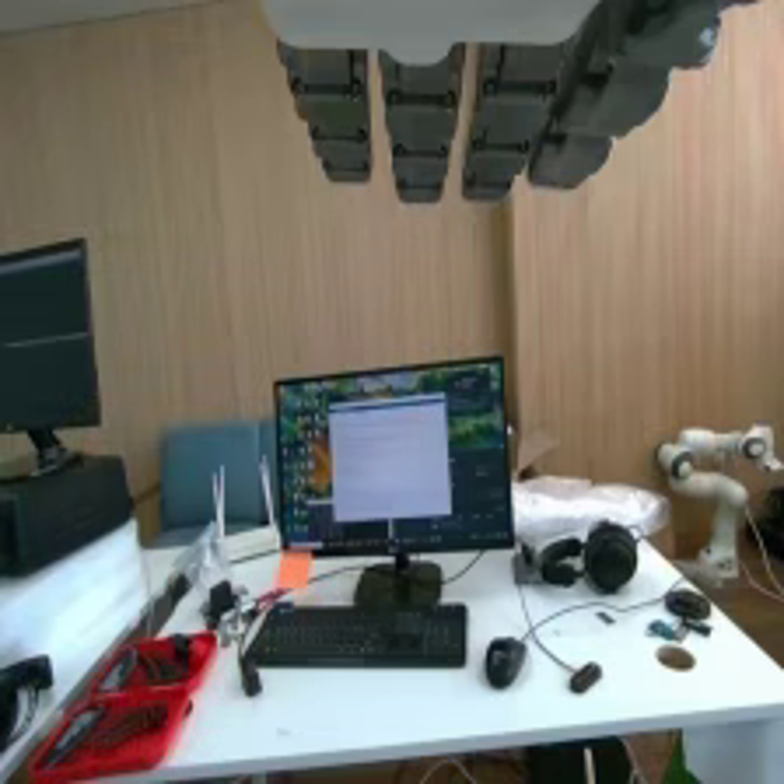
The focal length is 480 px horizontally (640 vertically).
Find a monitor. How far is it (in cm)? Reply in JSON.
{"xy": [393, 460], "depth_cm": 108.6}
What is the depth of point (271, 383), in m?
2.633
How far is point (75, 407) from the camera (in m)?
1.159
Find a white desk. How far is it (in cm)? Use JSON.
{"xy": [376, 726], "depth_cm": 77.6}
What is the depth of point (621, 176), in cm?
242.7
